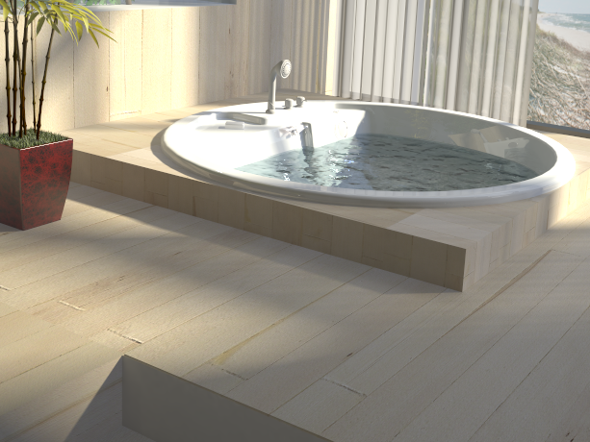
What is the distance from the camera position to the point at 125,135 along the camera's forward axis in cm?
338

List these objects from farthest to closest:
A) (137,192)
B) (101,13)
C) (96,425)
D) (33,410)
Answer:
(101,13)
(137,192)
(96,425)
(33,410)

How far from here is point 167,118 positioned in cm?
370

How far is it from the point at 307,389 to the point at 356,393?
0.34ft

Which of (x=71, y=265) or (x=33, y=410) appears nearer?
(x=33, y=410)

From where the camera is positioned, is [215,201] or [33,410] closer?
[33,410]

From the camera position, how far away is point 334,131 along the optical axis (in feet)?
12.8

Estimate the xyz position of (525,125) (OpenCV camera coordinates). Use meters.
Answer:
(1.17, -0.48, 4.23)

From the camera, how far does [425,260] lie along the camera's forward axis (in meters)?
2.38

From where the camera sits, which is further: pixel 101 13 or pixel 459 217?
pixel 101 13

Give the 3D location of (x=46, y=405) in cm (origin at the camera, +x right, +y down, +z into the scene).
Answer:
(-50, 37, 180)

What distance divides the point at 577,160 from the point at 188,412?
203 centimetres

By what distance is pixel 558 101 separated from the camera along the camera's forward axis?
1367cm

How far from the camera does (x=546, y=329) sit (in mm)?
2134

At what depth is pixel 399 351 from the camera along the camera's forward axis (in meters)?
2.00

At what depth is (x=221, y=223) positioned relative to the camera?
2.80 meters

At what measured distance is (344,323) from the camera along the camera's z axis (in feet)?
6.99

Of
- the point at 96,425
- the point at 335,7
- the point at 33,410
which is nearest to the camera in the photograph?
the point at 33,410

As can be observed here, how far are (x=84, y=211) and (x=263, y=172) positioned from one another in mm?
753

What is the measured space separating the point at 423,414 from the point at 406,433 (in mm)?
83

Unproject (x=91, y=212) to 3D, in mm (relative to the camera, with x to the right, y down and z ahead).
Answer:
(-666, -30, 2859)

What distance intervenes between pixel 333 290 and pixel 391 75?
259 cm

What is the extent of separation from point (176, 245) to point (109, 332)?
1.93 ft
